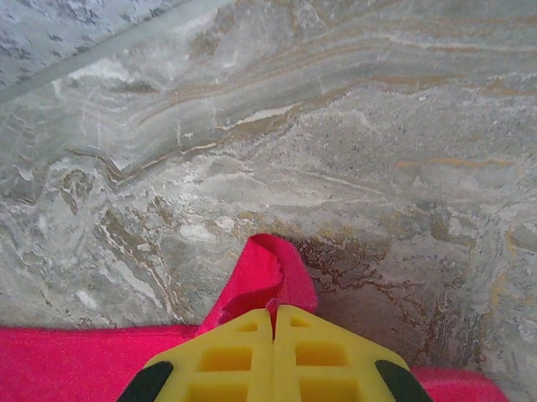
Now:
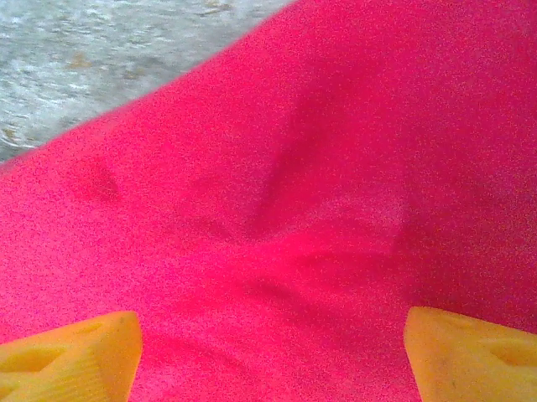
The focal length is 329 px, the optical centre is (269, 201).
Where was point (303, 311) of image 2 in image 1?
out of view
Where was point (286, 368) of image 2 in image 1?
out of view
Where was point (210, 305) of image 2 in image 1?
out of view
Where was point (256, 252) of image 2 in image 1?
out of view
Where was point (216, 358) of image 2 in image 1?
out of view
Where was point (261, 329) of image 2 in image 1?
out of view
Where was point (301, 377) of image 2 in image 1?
out of view
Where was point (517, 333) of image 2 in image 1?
on the gripper
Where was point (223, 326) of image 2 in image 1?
out of view
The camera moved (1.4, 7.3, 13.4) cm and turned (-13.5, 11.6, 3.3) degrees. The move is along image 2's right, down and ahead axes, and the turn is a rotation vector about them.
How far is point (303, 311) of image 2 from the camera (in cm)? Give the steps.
Match in image 1: out of view, so can't triangulate
Depth ≈ 11.7 cm
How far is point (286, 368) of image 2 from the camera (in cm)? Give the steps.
Match in image 1: out of view, so can't triangulate
Depth ≈ 12.2 cm
